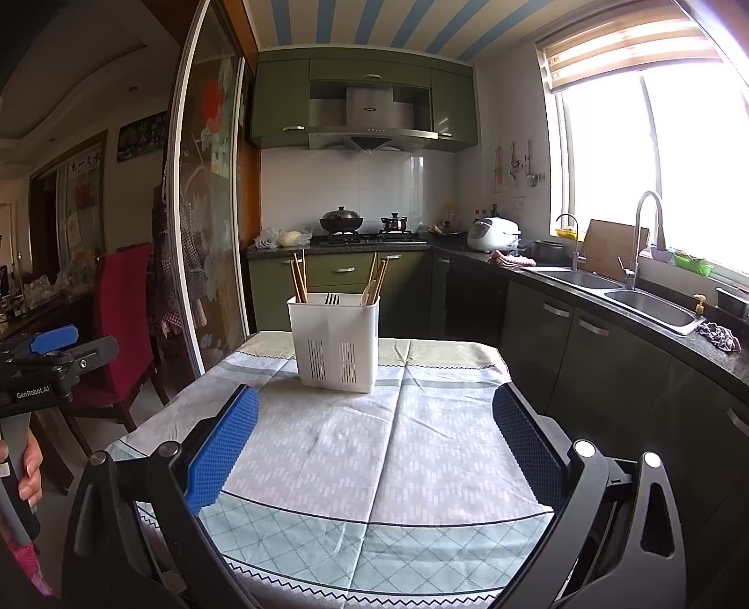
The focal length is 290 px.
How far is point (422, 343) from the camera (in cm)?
66.5
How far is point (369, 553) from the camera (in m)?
0.20
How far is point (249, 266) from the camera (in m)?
1.78
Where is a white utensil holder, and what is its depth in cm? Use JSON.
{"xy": [334, 337], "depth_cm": 44.9}
